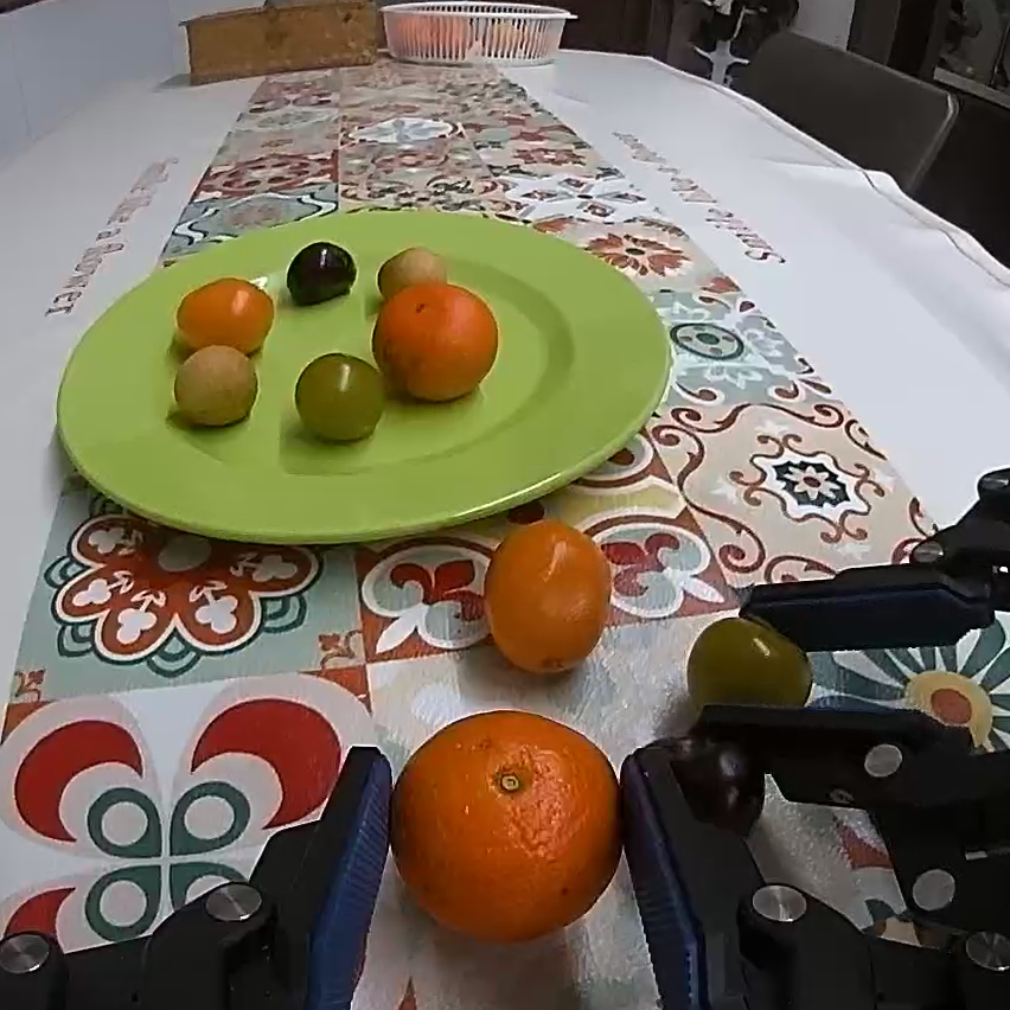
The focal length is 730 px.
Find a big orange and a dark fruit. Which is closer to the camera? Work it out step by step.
Big orange: at (438, 334), depth ≈ 21.7 cm
Dark fruit: at (325, 270), depth ≈ 27.2 cm
Depths: 21.7 < 27.2
Closer: big orange
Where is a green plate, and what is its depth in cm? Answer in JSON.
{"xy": [582, 366], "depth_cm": 24.3}
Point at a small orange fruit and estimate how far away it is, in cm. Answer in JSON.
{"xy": [503, 822], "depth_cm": 10.5}
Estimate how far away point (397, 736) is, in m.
0.162
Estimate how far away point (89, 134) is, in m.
0.590
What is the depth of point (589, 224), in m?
0.369
